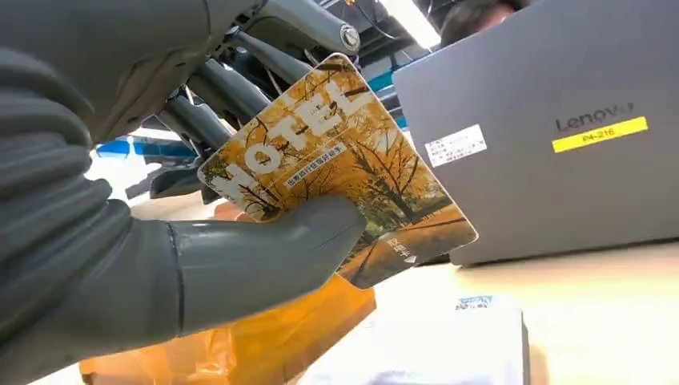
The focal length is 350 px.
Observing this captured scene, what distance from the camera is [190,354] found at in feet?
0.654

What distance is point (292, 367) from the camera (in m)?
0.209

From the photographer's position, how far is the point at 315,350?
0.228 meters

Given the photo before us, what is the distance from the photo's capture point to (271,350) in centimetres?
19.9

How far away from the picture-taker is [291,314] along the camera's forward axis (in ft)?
0.711

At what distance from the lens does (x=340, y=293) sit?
261 millimetres

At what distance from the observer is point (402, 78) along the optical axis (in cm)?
37.8

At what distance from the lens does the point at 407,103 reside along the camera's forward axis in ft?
1.251
